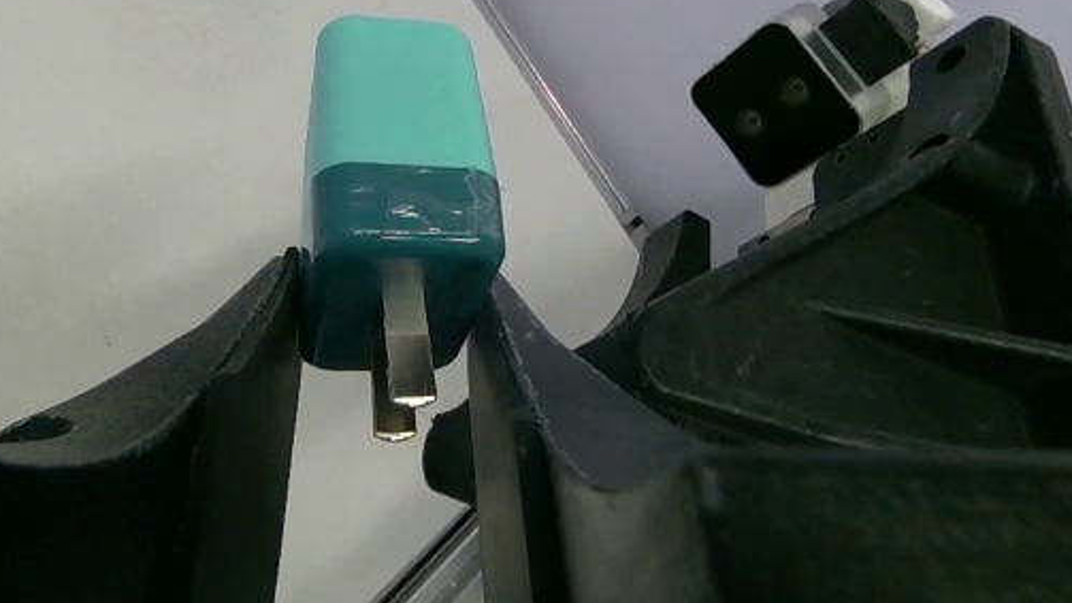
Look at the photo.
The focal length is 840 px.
| the teal plug located at (401, 192) length estimate | 63 mm. |
| width (the teal plug located at (401, 192)) | 27 mm. |
| the teal plug located at (401, 192) range from camera | 113 mm. |
